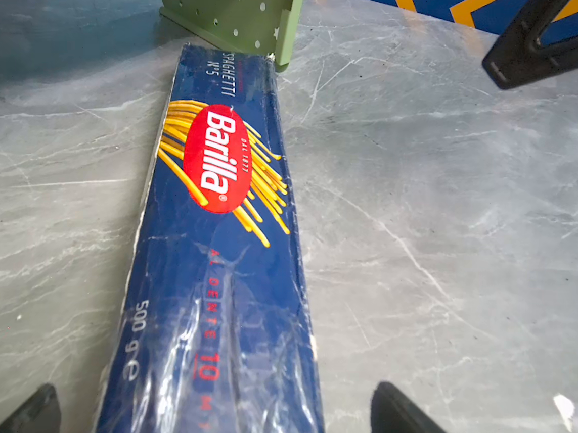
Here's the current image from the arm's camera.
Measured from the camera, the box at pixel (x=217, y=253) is 4.7 in away.
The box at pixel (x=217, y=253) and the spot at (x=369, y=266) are 3.9 in apart.
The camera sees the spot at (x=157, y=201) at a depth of 5.2 in.
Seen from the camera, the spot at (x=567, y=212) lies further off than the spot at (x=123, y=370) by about 6.7 in.
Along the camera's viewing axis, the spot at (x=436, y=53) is 16.4 in out.
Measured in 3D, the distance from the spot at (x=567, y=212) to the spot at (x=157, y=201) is 10.2 in.
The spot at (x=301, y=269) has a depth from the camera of 5.3 in.
